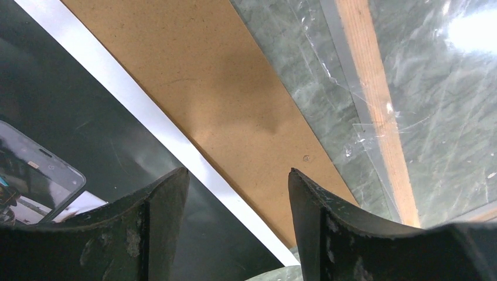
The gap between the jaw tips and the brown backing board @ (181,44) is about 78 mm.
